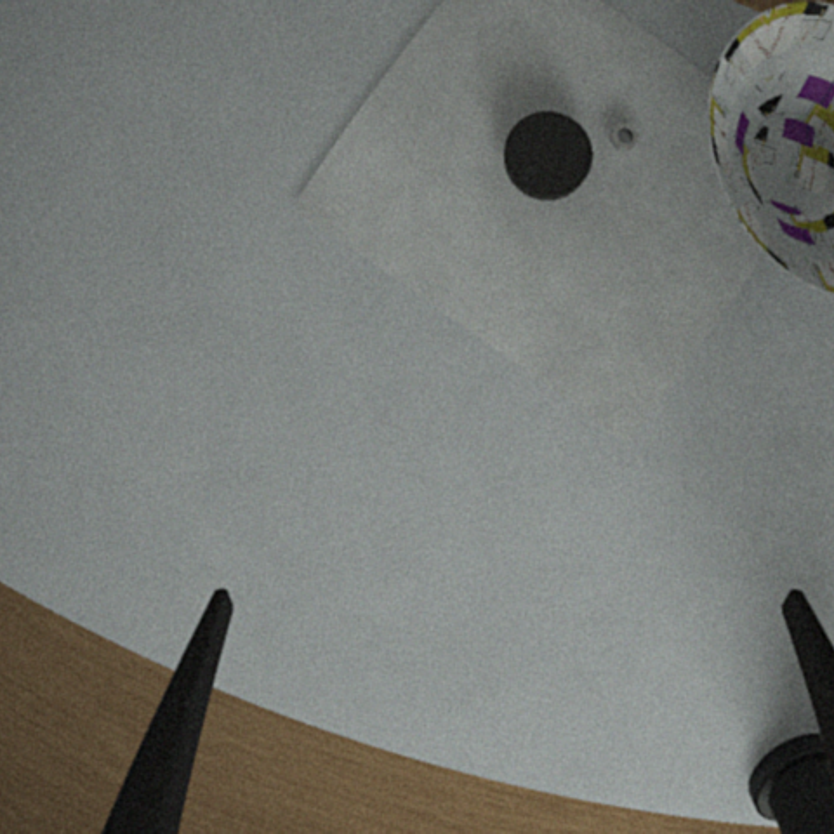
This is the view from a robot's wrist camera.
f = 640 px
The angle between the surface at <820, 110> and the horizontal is 55 deg.
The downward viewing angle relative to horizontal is 77 deg.
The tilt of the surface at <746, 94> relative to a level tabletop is 55 deg.
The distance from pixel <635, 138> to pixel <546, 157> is 2.4 in.
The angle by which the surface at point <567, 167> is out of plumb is 90 deg.
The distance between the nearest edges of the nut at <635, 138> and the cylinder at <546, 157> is 0.6 in.
